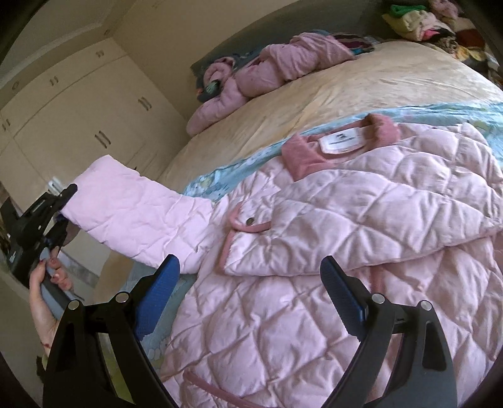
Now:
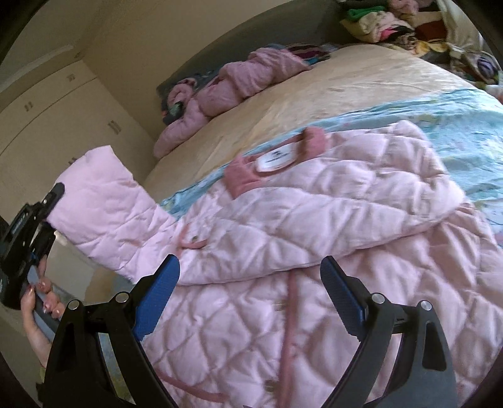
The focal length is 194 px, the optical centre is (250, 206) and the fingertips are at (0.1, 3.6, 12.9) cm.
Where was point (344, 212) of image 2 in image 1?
[433, 206]
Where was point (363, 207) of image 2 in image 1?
[449, 203]
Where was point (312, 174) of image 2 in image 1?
[393, 162]
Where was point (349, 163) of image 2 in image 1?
[428, 156]
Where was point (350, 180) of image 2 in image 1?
[432, 173]
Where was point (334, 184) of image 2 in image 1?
[416, 175]
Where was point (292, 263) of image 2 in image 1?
[385, 257]
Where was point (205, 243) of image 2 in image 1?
[268, 226]
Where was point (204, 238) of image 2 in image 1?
[265, 221]
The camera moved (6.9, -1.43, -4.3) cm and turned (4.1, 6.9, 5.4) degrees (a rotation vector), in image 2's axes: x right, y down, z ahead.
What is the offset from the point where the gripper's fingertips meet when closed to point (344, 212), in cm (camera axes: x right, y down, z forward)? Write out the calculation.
Same point in image 1: (433, 206)
Lens distortion: too large to triangulate
Estimated depth ≈ 20.1 cm
Right of the camera ≈ 10.7 cm
Down from the camera ≈ 0.8 cm
From the fingertips = (right, down, depth) - fingertips = (10.7, 0.8, 20.1) - (0.1, 3.6, 12.9) = (10.6, -2.8, 7.2) cm
Would closing now pinch that exact spot? no
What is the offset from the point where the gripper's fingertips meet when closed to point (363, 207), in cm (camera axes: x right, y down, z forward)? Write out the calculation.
Same point in image 1: (449, 203)
Lens distortion: too large to triangulate
Estimated depth ≈ 19.1 cm
Right of the camera ≈ 12.8 cm
Down from the camera ≈ 0.2 cm
From the fingertips = (right, down, depth) - fingertips = (12.8, 0.2, 19.1) - (0.1, 3.6, 12.9) = (12.7, -3.4, 6.2) cm
Would closing now pinch that exact spot? no
